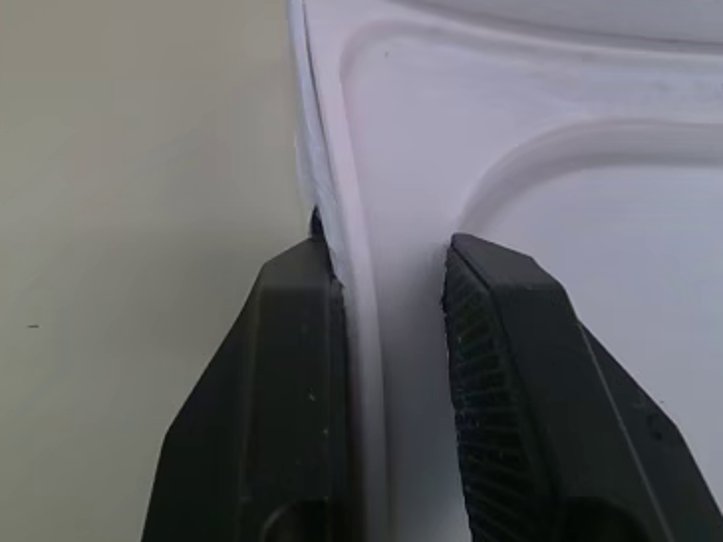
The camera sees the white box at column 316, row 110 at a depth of 10.2 centimeters.
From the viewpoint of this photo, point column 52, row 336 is 11.2 centimeters away.
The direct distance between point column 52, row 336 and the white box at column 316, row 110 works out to 5.1 centimeters.
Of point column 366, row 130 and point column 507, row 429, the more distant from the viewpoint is point column 366, row 130.
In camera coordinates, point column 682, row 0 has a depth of 11.4 centimeters.
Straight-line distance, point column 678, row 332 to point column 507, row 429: 5.1 centimeters.
